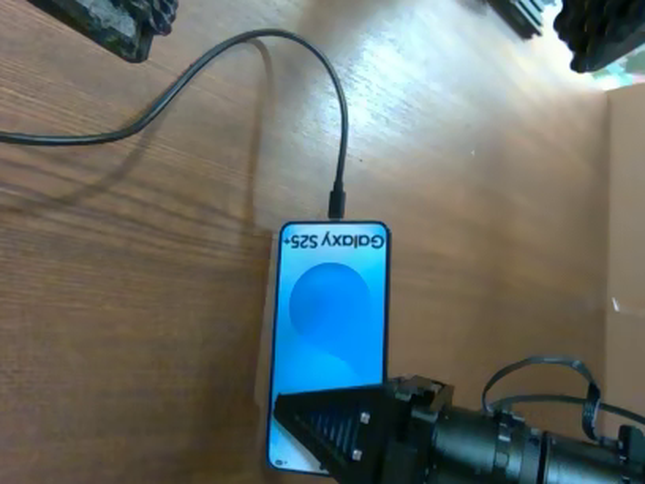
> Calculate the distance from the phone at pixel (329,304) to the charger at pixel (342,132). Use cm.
It's about 14.3 centimeters.
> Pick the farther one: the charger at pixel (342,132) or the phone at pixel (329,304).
The charger, it's more distant.
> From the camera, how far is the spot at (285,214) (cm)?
Its depth is about 36.6 centimeters.
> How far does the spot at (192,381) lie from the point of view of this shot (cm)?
31.6 centimeters or so.
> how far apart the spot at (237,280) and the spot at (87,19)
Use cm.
27.0 centimeters
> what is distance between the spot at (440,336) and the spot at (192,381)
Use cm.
About 26.7 centimeters, straight-line.
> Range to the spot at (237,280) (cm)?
33.8 centimeters, roughly.
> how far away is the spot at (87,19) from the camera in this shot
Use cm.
It's 7.4 centimeters away.
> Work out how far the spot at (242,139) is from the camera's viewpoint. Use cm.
Around 34.0 centimeters.
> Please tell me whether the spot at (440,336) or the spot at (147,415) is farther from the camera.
The spot at (440,336) is the farther one.
